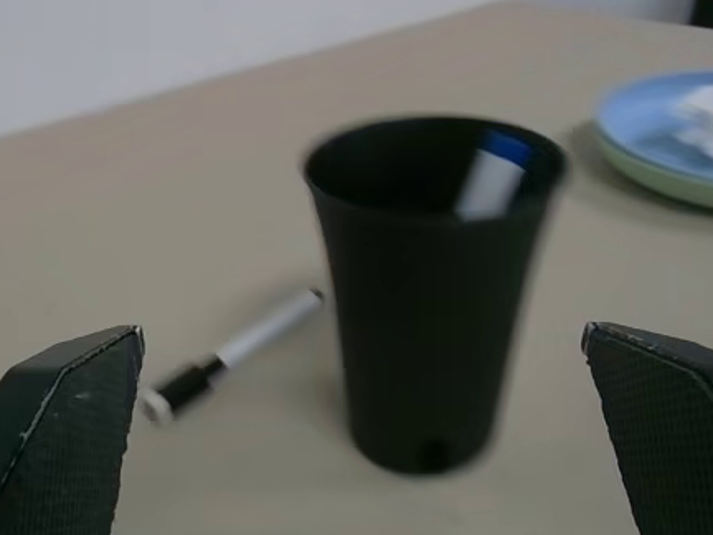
the slim white black-capped marker at (230, 352) range from camera (cm):
28
the spot at pixel (296, 446) distance from viewpoint (cm):
24
closer one (the spot at pixel (690, 99), the spot at pixel (466, 502)):
spot at pixel (466, 502)
the spot at pixel (707, 354) camera depth (cm):
8
lens-to-spot at pixel (116, 114) distance (cm):
57
the spot at pixel (167, 355)/the spot at pixel (164, 91) closer to camera:
spot at pixel (167, 355)
